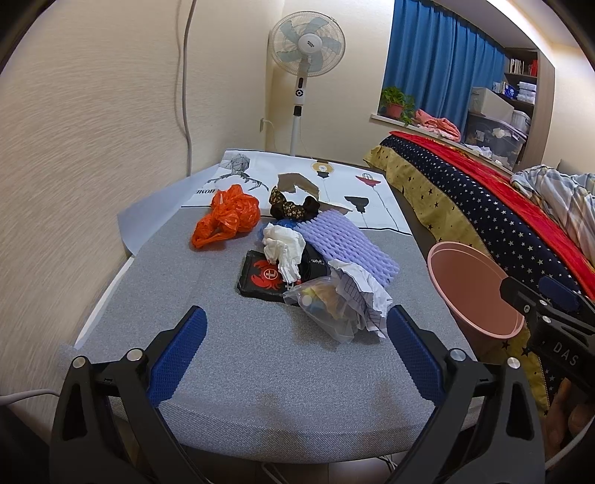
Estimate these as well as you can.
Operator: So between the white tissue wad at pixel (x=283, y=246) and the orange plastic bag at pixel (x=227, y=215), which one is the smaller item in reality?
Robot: white tissue wad
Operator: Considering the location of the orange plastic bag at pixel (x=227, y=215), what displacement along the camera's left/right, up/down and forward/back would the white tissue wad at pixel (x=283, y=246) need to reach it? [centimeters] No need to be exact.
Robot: 8 to the left, 4 up and 4 forward
